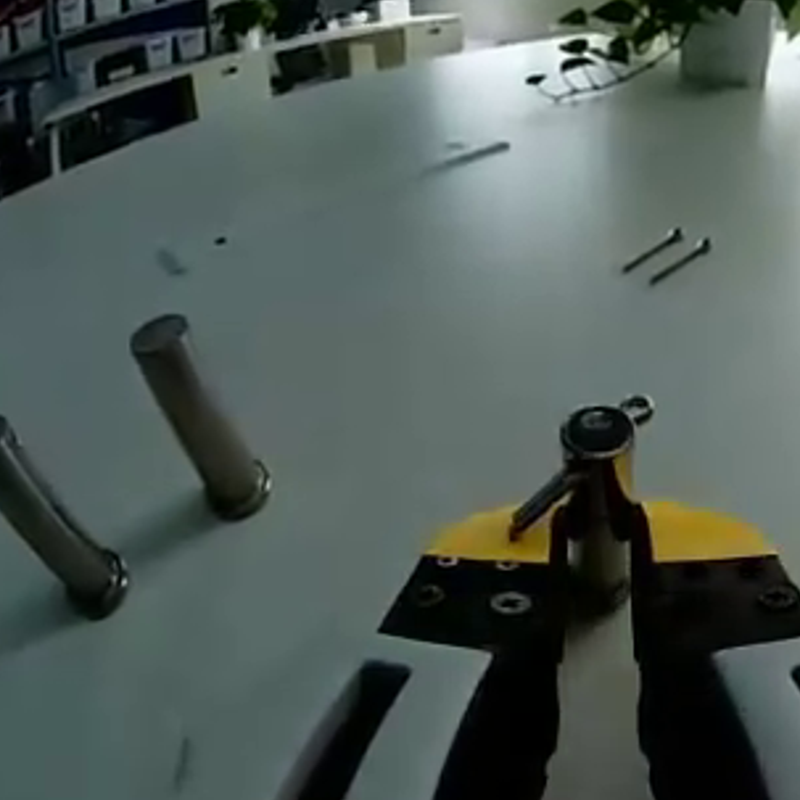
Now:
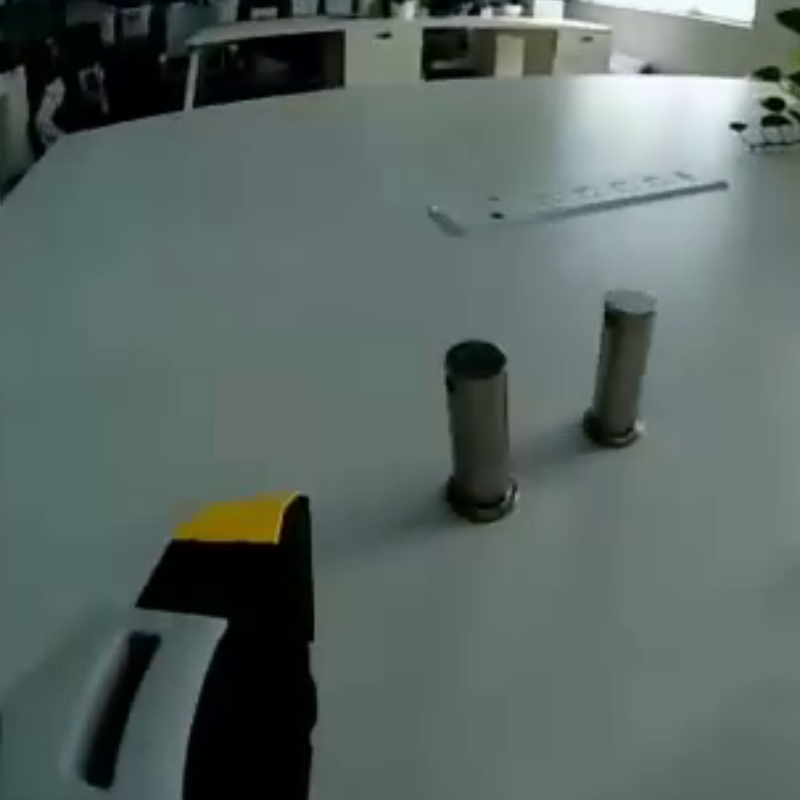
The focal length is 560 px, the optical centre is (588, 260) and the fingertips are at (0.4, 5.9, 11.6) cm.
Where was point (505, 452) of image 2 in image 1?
[67, 538]
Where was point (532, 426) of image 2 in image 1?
[162, 496]
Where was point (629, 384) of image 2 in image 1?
[212, 443]
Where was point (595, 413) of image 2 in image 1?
[204, 480]
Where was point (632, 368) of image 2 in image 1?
[199, 424]
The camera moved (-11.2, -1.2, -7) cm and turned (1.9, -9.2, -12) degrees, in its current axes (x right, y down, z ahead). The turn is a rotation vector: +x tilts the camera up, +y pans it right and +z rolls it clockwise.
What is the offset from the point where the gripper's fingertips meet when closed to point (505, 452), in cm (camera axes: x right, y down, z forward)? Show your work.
In image 1: (67, 538)
Lens distortion: too large to triangulate
Estimated depth: about 17.8 cm
Right of the camera: about -2.8 cm
Down from the camera: about 6.4 cm
From the fingertips = (right, down, depth) - fingertips = (-2.8, 6.4, 17.8) - (0.4, 5.9, 11.6) = (-3.2, 0.5, 6.2) cm
Would the fingertips close on that exact spot? no
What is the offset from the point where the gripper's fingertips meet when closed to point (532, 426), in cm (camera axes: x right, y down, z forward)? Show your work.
In image 1: (162, 496)
Lens distortion: too large to triangulate
Estimated depth: about 22.7 cm
Right of the camera: about -2.4 cm
Down from the camera: about 7.0 cm
From the fingertips = (right, down, depth) - fingertips = (-2.4, 7.0, 22.7) - (0.4, 5.9, 11.6) = (-2.8, 1.1, 11.1) cm
Would the fingertips close on that exact spot? no
